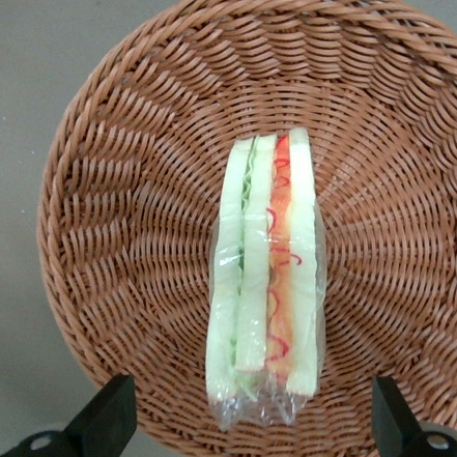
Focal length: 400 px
Measured along the approach axis, the fingertips are short of the basket @ (439, 239) by 4.0 inches.
The vertical component of the basket @ (439, 239)'s offset from the gripper axis, in the wrist image, is 1.8 inches up.
The lateral offset of the basket @ (439, 239) from the gripper fingertips is 4.4 inches to the right.
